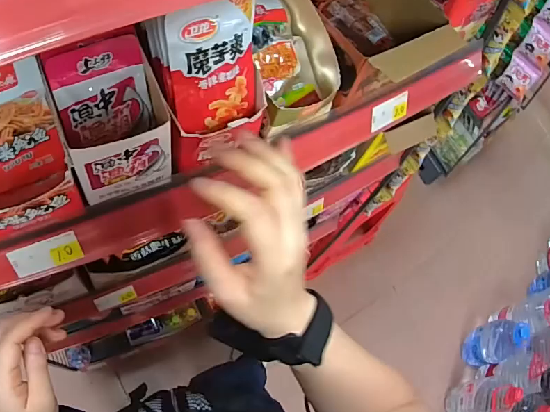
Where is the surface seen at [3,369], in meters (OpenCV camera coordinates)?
(-0.181, 0.132, 0.252)

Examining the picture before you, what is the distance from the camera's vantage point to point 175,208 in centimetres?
35.2

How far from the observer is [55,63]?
249 mm

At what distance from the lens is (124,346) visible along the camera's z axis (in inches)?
45.95

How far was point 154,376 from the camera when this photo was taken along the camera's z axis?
51.08 inches

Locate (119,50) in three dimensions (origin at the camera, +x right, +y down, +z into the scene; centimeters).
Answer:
(-10.6, -10.8, 26.9)

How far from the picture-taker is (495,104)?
1.39m

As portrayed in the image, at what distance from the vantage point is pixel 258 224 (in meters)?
0.25

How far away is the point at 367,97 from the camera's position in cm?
41.1

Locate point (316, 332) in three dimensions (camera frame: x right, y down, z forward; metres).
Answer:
(0.035, 0.094, 0.309)

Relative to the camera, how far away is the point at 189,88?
0.28 m

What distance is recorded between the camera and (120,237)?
13.41 inches

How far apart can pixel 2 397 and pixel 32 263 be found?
0.12 metres
